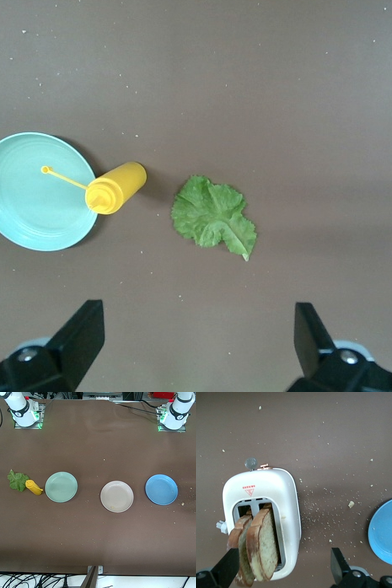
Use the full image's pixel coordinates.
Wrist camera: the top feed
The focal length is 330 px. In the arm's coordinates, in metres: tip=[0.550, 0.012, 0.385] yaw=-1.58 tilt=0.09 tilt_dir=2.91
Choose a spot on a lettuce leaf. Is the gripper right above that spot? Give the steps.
Lettuce leaf: pixel (213, 214)
Spot straight below the gripper: (219, 180)
Error right in the picture: about -0.010 m
Error up in the picture: about -0.057 m
Picture right, in the arm's axes = (cos(yaw), sin(yaw)) = (cos(-1.58), sin(-1.58)) = (-0.009, -1.000)
Picture up, in the arm's axes = (-sin(yaw), cos(yaw)) = (1.000, -0.009)
Move = error right * picture right + error up * picture up = -0.010 * (-0.009, -1.000) + (-0.057) * (1.000, -0.009) = (-0.057, 0.011) m
Goal = tip + move = (0.550, 0.012) + (-0.057, 0.011) = (0.493, 0.023) m
Distance to move = sqrt((-0.057)^2 + 0.011^2) = 0.058 m
Lined up (within 0.02 m)? 0.058 >= 0.02, so no
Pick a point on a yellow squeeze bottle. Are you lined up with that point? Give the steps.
Yellow squeeze bottle: pixel (117, 189)
Spot straight below the gripper: (219, 180)
Error right in the picture: about -0.124 m
Error up in the picture: about 0.013 m, ignoring height (the point only appears below the landing spot because of the viewpoint)
Picture right, in the arm's axes = (cos(yaw), sin(yaw)) = (cos(-1.58), sin(-1.58)) = (-0.009, -1.000)
Picture up, in the arm's axes = (-sin(yaw), cos(yaw)) = (1.000, -0.009)
Move = error right * picture right + error up * picture up = -0.124 * (-0.009, -1.000) + 0.013 * (1.000, -0.009) = (0.014, 0.124) m
Goal = tip + move = (0.550, 0.012) + (0.014, 0.124) = (0.564, 0.136) m
Distance to move = sqrt(0.014^2 + 0.124^2) = 0.125 m
Lined up (within 0.02 m)? 0.125 >= 0.02, so no
